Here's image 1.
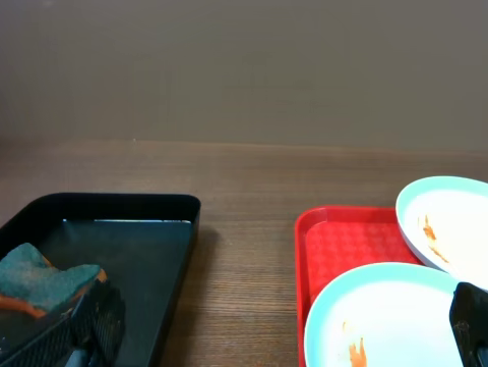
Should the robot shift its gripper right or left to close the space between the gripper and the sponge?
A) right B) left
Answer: B
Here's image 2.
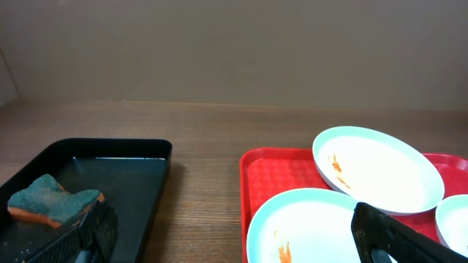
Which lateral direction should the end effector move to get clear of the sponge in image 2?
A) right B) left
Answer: A
